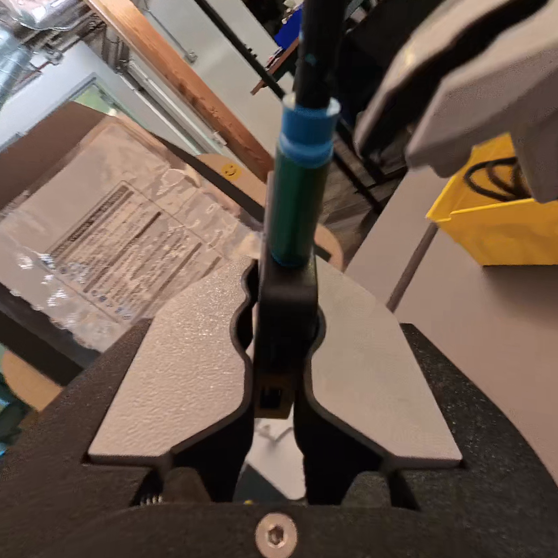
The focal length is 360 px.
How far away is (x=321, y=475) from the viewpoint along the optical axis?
1.199 ft

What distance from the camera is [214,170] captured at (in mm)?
446

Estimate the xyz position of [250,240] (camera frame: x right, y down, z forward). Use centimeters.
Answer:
(-3.4, -4.6, 42.9)

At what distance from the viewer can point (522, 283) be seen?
0.40 m

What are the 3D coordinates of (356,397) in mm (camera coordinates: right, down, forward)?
(16, 24, 74)

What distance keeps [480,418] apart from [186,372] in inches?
2.38

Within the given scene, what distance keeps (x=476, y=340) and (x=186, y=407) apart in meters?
0.40

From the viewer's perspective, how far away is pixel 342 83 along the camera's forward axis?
8.879 ft

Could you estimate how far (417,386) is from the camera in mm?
76

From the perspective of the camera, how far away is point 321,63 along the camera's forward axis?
6.4 cm

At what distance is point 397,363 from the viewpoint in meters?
0.08

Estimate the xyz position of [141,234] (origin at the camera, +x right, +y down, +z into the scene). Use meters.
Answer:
(-0.152, -0.049, 0.398)

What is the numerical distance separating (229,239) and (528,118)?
34.9 cm

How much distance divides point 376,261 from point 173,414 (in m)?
0.61

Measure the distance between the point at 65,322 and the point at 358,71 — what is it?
3.01 meters

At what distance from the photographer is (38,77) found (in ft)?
11.44

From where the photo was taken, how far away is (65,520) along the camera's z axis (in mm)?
54

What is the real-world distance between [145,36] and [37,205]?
2.98 m
